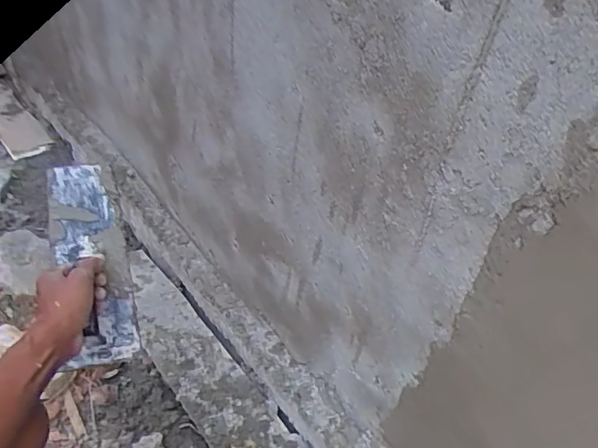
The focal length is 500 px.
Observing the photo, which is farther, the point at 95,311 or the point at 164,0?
the point at 164,0

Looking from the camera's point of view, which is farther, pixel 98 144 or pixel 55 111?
pixel 55 111

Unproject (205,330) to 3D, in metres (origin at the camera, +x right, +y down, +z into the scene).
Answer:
(-0.199, 0.228, 1.076)

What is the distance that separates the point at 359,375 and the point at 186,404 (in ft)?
1.345

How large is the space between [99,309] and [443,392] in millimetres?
454

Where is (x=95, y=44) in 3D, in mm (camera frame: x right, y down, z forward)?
(-450, -396, 1112)

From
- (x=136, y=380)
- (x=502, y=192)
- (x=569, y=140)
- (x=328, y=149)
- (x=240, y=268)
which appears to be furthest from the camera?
(x=136, y=380)

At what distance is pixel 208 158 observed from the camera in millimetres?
852

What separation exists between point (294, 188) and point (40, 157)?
1.224 metres

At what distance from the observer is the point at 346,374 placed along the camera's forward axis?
0.762m

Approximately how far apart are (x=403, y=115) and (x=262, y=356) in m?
0.582

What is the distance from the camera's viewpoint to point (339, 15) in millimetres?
511

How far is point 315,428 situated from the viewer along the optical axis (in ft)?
2.709

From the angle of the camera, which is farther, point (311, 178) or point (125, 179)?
point (125, 179)

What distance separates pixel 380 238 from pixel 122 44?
68.6cm

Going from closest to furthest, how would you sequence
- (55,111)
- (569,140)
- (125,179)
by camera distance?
(569,140)
(125,179)
(55,111)

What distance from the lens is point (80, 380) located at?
3.464 feet

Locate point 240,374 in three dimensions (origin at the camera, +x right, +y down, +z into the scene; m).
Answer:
(-0.116, 0.300, 1.003)

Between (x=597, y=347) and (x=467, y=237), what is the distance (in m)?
0.138

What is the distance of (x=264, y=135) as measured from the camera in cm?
70.2

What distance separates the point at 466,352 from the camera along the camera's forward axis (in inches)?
20.65

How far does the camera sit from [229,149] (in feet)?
2.606

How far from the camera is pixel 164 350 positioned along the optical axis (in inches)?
41.02
